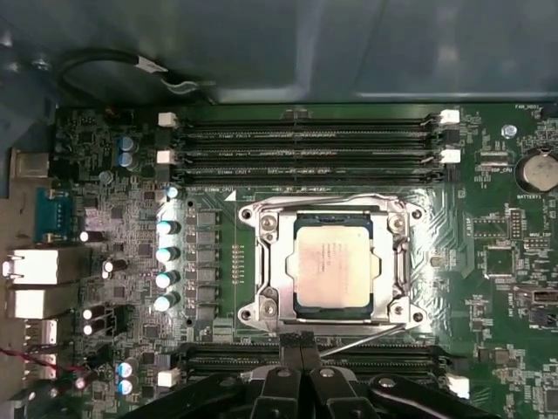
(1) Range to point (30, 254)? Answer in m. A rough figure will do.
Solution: 0.17 meters
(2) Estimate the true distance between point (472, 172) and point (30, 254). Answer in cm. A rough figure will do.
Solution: 24 centimeters
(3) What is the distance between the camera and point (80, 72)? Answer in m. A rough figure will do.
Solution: 0.15 meters
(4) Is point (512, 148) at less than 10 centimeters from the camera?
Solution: no
